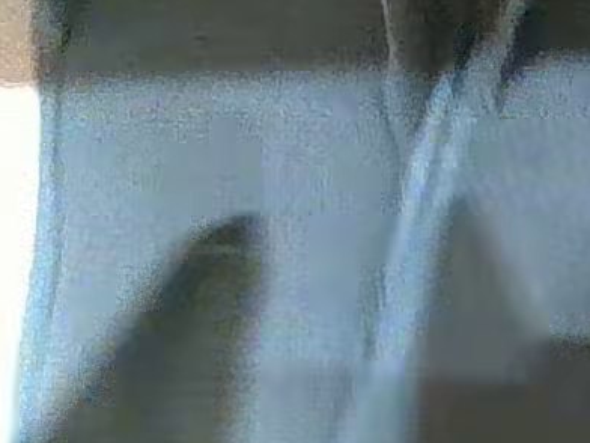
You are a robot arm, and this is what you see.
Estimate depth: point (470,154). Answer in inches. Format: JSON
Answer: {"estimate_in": 7.7}
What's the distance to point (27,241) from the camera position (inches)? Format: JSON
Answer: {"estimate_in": 9.0}
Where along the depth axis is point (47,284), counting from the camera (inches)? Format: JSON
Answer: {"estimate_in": 8.8}
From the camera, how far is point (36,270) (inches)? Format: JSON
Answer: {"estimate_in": 8.9}
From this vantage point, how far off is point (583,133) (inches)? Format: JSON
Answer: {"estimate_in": 7.4}
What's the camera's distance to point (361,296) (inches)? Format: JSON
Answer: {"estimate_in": 7.8}
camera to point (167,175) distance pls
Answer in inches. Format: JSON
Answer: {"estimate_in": 8.6}
